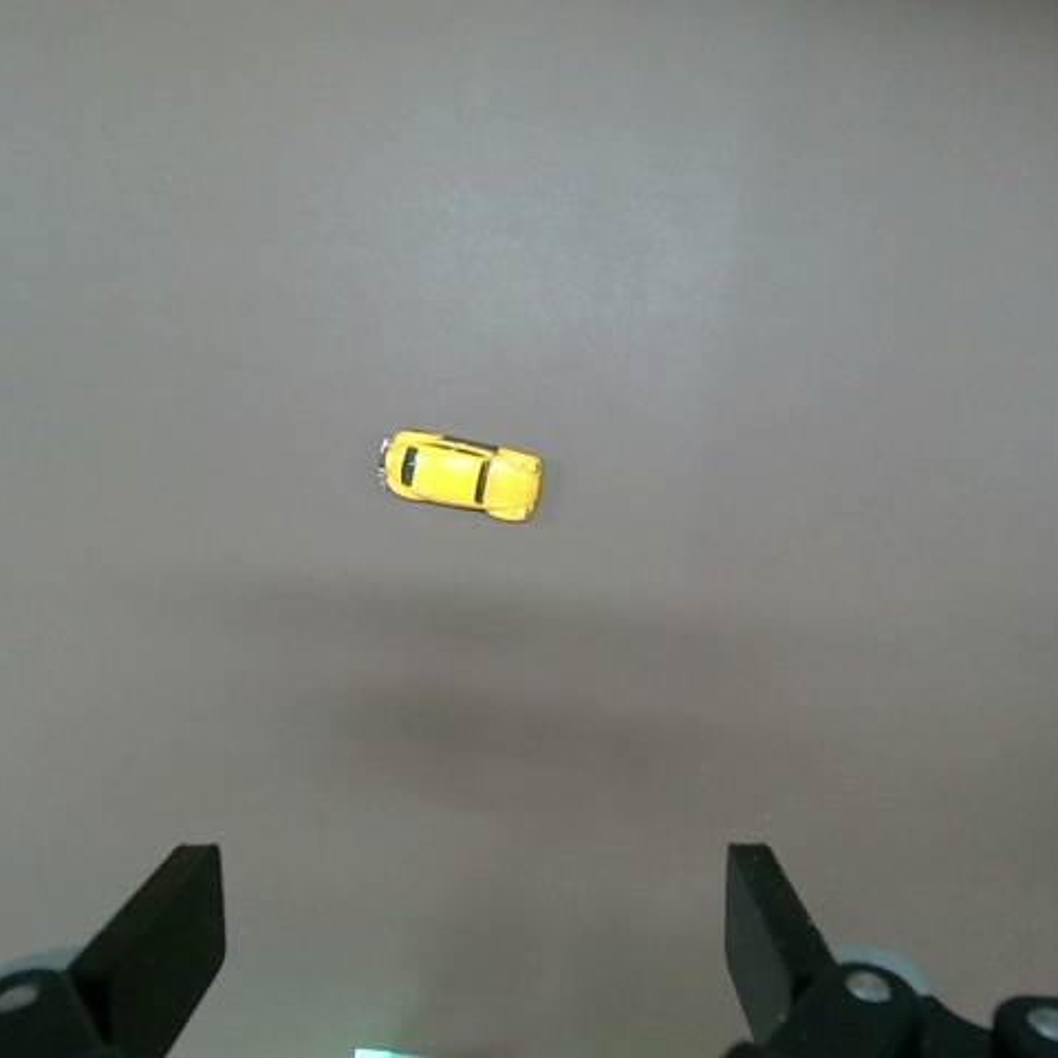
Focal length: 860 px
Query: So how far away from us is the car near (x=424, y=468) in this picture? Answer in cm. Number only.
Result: 56.2
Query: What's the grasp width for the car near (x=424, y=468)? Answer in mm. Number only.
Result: 45
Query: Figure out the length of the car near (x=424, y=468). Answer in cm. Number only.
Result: 10.8
